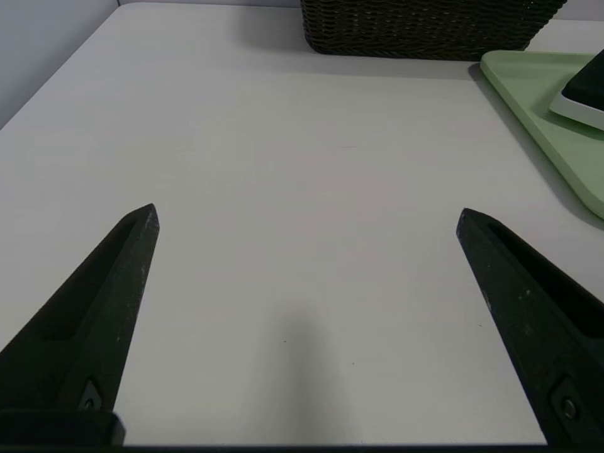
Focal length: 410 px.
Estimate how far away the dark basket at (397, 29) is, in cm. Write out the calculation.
Physical size: about 23.6 cm
Edge pixels: (304, 30), (538, 30)
Size in pixels = 538 - 304 = 234 px
Distance = focal length * physical size / size in pixels = 410 * 23.6 / 234 = 41.4 cm
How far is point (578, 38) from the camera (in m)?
0.51
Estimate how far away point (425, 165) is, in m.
0.30
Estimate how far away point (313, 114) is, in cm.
34.8
